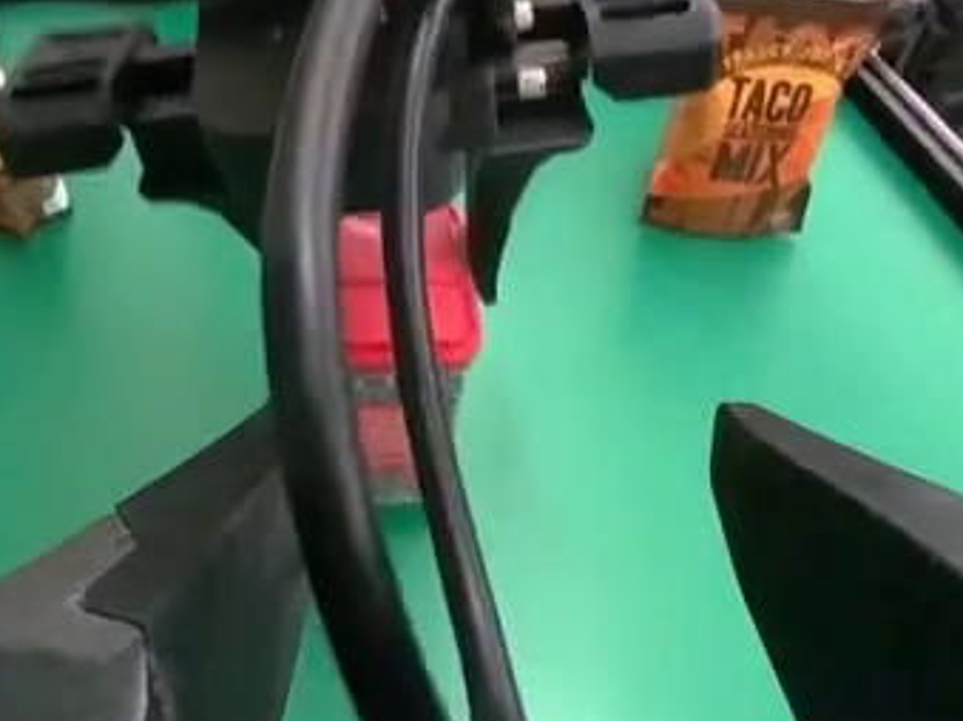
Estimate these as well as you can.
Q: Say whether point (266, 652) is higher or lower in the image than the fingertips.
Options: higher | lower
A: lower
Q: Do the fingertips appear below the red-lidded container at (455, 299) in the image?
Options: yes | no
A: yes
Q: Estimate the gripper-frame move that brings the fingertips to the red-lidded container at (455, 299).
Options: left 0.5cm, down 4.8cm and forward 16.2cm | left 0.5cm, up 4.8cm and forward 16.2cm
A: left 0.5cm, down 4.8cm and forward 16.2cm
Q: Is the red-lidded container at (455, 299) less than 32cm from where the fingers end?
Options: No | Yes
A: Yes
